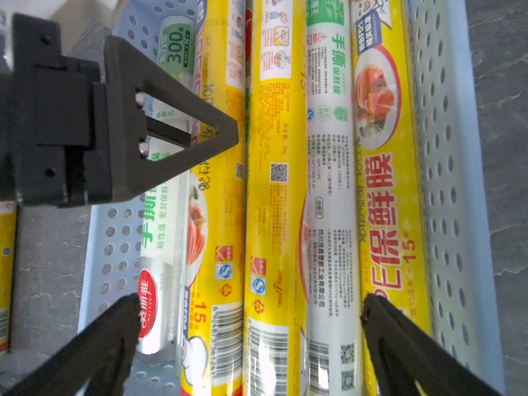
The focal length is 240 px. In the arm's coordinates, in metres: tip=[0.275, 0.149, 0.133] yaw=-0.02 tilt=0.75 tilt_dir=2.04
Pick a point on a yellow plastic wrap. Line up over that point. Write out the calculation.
Yellow plastic wrap: pixel (277, 371)
Where the gripper would land: (280, 287)
Offset right in the image ≈ -0.003 m
Offset up in the image ≈ -0.040 m
Image right, in the arm's axes = (cos(yaw), sin(yaw)) = (cos(-0.02), sin(-0.02)) = (1.000, -0.020)
Image up, in the arm's axes = (-sin(yaw), cos(yaw)) = (0.020, 1.000)
Move = offset right * image right + offset up * image up = -0.003 * (1.000, -0.020) + (-0.040) * (0.020, 1.000) = (-0.004, -0.040) m
Target = tip + move = (0.275, 0.149) + (-0.004, -0.040) = (0.271, 0.109) m
Distance to move = sqrt((-0.004)^2 + (-0.040)^2) = 0.040 m
Lined up already (within 0.02 m)? 0.040 >= 0.02, so no
